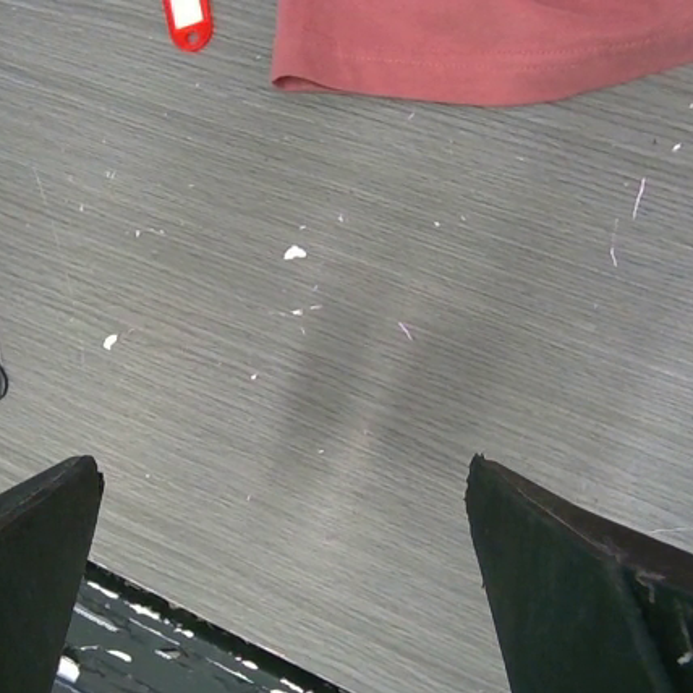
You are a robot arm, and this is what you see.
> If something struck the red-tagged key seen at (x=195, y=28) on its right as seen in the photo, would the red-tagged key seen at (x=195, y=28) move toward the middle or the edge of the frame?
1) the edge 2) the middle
1
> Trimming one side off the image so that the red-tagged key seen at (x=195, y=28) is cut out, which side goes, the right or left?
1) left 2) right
1
